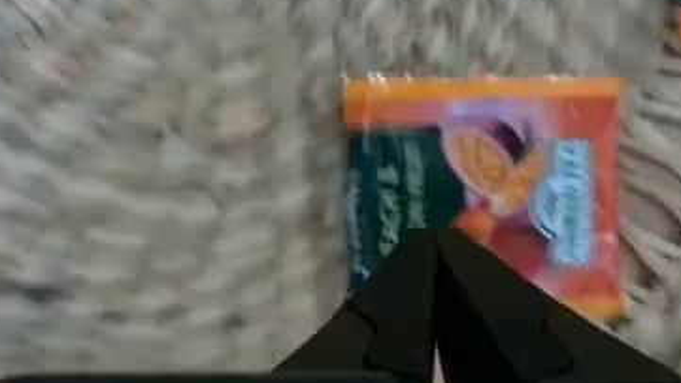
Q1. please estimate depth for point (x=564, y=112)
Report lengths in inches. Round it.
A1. It's 6 inches away.

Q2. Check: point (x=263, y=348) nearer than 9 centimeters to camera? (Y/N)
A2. N

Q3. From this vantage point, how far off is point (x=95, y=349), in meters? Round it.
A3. It's about 0.14 meters away.

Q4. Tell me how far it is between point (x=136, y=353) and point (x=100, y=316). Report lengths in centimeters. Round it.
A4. 1 centimeter

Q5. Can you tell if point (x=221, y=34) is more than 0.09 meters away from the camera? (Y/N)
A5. Y

